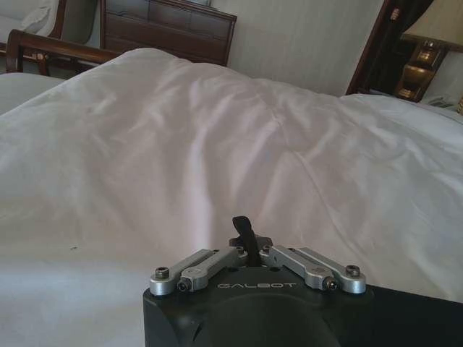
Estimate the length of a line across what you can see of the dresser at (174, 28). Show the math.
Actual span: about 115.0 cm
Edges: (101, 20), (232, 36)
Span in the image = sqrt((232 - 101)^2 + (36 - 20)^2) = 132 px
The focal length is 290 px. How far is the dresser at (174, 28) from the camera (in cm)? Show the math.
Depth = focal length * actual span / span in the image = 290 * 115.0 / 132 = 252.7 cm
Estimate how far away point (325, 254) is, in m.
0.312
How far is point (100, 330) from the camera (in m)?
0.193
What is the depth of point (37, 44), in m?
1.209
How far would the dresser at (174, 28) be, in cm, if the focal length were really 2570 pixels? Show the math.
Depth = focal length * actual span / span in the image = 2570 * 115.0 / 132 = 2239.0 cm
